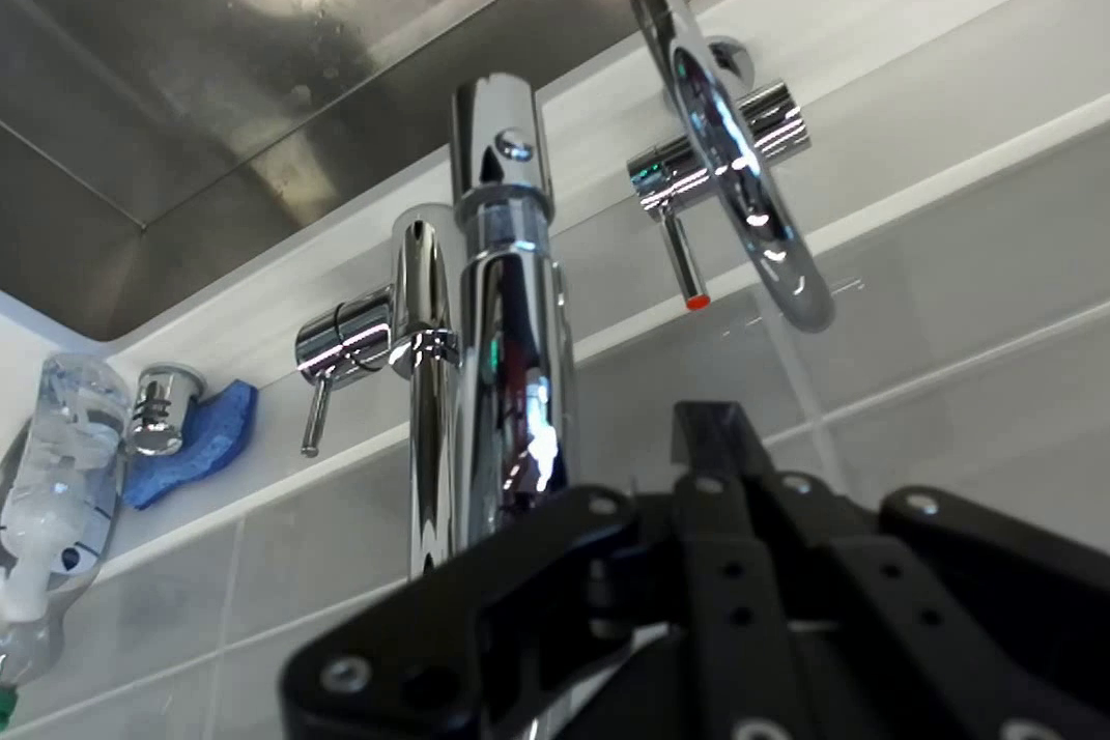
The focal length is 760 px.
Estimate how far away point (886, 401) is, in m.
0.377
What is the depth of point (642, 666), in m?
0.090
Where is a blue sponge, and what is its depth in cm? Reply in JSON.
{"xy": [201, 439], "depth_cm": 57.5}
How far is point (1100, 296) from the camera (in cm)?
35.1
